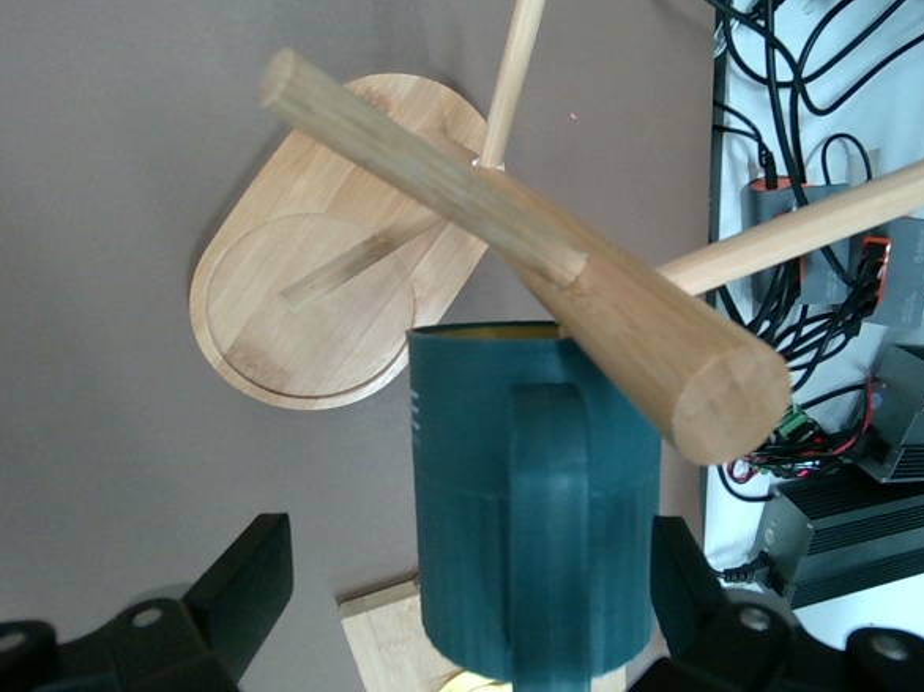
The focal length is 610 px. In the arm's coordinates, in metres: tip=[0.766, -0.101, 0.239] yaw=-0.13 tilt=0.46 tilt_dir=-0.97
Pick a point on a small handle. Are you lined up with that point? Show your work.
Small handle: pixel (547, 530)
Where the gripper would land: (471, 551)
Offset right in the picture: about 0.013 m
Offset up in the picture: about 0.022 m
Picture right, in the arm's axes = (cos(yaw), sin(yaw)) = (cos(-0.13), sin(-0.13)) = (0.992, -0.130)
Picture up, in the arm's axes = (-sin(yaw), cos(yaw)) = (0.130, 0.992)
Move = offset right * picture right + offset up * picture up = 0.013 * (0.992, -0.130) + 0.022 * (0.130, 0.992) = (0.016, 0.020) m
Target = tip + move = (0.766, -0.101) + (0.016, 0.020) = (0.782, -0.081) m
Length of the move = sqrt(0.016^2 + 0.020^2) = 0.026 m
Lined up (within 0.02 m)? 0.026 >= 0.02, so no
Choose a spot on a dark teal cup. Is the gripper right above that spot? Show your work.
Dark teal cup: pixel (538, 459)
Where the gripper would land: (471, 551)
Offset right in the picture: about 0.013 m
Offset up in the picture: about 0.038 m
Picture right, in the arm's axes = (cos(yaw), sin(yaw)) = (cos(-0.13), sin(-0.13)) = (0.992, -0.130)
Picture up, in the arm's axes = (-sin(yaw), cos(yaw)) = (0.130, 0.992)
Move = offset right * picture right + offset up * picture up = 0.013 * (0.992, -0.130) + 0.038 * (0.130, 0.992) = (0.018, 0.036) m
Target = tip + move = (0.766, -0.101) + (0.018, 0.036) = (0.784, -0.065) m
Length of the move = sqrt(0.018^2 + 0.036^2) = 0.040 m
Lined up (within 0.02 m)? 0.040 >= 0.02, so no
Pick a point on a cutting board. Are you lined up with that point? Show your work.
Cutting board: pixel (309, 204)
Where the gripper would land: (471, 551)
Offset right in the picture: about -0.027 m
Offset up in the picture: about 0.045 m
Picture right, in the arm's axes = (cos(yaw), sin(yaw)) = (cos(-0.13), sin(-0.13)) = (0.992, -0.130)
Picture up, in the arm's axes = (-sin(yaw), cos(yaw)) = (0.130, 0.992)
Move = offset right * picture right + offset up * picture up = -0.027 * (0.992, -0.130) + 0.045 * (0.130, 0.992) = (-0.021, 0.048) m
Target = tip + move = (0.766, -0.101) + (-0.021, 0.048) = (0.745, -0.053) m
Length of the move = sqrt((-0.021)^2 + 0.048^2) = 0.052 m
Lined up (within 0.02 m)? 0.052 >= 0.02, so no
